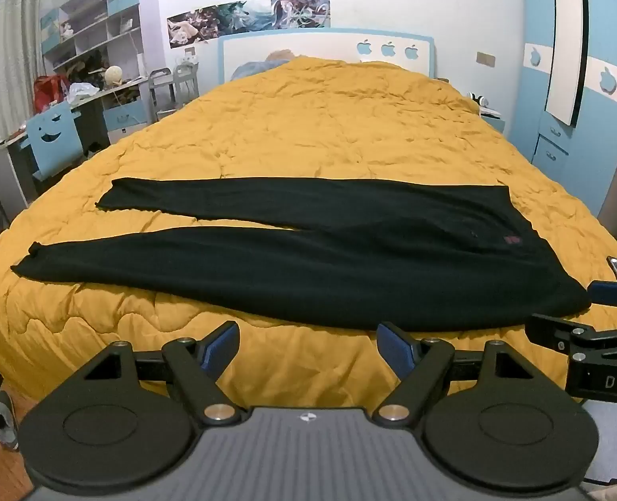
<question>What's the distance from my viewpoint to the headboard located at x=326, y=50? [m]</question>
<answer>1.67 meters</answer>
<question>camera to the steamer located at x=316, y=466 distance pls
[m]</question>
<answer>I can't spot any steamer.</answer>
